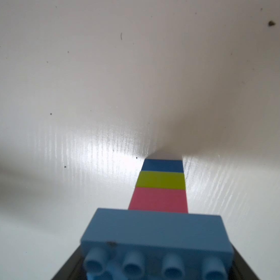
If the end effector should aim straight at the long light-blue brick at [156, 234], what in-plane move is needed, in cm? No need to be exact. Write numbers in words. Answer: right: zero centimetres; up: three centimetres
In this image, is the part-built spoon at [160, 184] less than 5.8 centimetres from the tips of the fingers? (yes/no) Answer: yes
